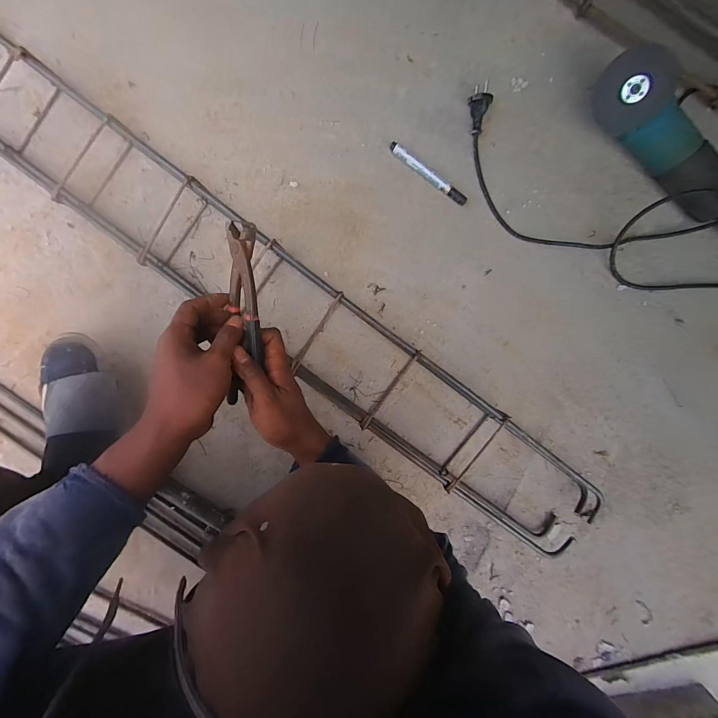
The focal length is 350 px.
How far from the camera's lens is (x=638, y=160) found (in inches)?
20.97

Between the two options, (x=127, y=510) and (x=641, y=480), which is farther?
(x=641, y=480)

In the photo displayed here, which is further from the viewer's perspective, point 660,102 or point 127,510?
point 660,102

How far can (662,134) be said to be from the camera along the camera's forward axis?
1.626 feet

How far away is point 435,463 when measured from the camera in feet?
1.90

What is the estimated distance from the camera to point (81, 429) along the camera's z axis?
480 millimetres

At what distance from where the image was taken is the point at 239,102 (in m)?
0.54

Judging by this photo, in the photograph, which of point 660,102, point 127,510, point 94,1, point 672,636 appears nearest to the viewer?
point 127,510

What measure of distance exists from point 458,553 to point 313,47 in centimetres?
85.5

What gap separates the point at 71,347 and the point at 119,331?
97 millimetres

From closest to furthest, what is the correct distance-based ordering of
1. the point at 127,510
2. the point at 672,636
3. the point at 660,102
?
the point at 127,510, the point at 660,102, the point at 672,636

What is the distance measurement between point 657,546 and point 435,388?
0.46 meters

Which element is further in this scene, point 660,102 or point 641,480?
point 641,480

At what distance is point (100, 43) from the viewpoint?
539 millimetres

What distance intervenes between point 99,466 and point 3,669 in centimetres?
12.9

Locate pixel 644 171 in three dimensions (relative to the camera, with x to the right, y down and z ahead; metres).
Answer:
(0.443, -0.291, 0.540)

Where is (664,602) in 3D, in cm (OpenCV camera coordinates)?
(51.8, 41.3, 59.1)

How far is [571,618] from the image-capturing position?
0.60 metres

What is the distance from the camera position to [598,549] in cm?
58.2

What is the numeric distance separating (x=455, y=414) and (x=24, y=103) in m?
0.85

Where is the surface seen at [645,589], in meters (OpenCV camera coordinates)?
(0.486, 0.391, 0.591)

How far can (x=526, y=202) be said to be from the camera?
549 millimetres

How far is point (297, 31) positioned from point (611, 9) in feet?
1.63
